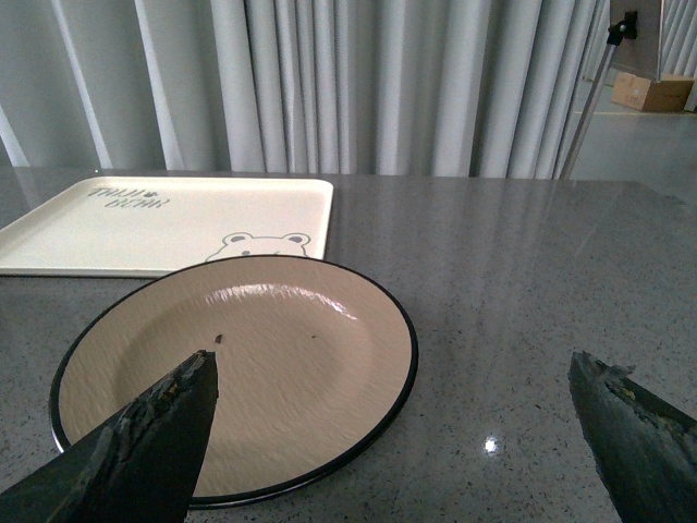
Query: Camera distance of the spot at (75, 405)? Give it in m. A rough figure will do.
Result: 0.23 m
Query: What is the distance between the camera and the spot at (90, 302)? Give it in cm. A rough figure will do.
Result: 40 cm
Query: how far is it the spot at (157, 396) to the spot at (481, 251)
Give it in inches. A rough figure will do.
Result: 18 in
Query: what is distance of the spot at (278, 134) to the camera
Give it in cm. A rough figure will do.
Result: 68 cm
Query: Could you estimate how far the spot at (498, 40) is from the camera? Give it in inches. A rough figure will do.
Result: 25 in
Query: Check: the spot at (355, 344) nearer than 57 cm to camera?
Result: yes
